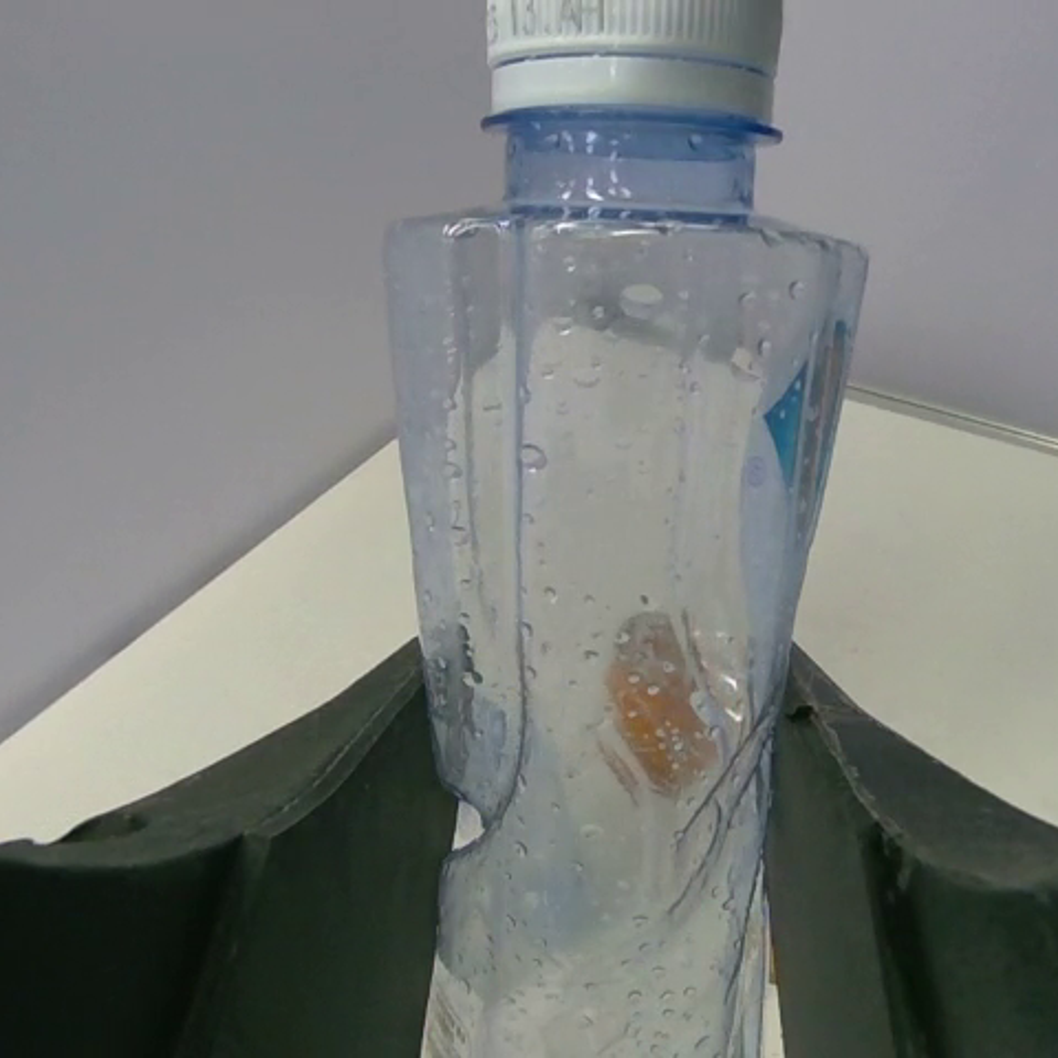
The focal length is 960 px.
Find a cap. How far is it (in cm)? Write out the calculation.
Pixel: (580, 54)
Endpoints: (490, 61), (776, 61)
Size in pixels = 776 - 490 = 286 px
Real size ≈ 2.8 cm
Distance = focal length * real size / size in pixels = 960 * 2.8 / 286 = 9.4 cm
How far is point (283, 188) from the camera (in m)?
0.73
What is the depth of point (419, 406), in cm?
9.6
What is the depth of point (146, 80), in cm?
62.1
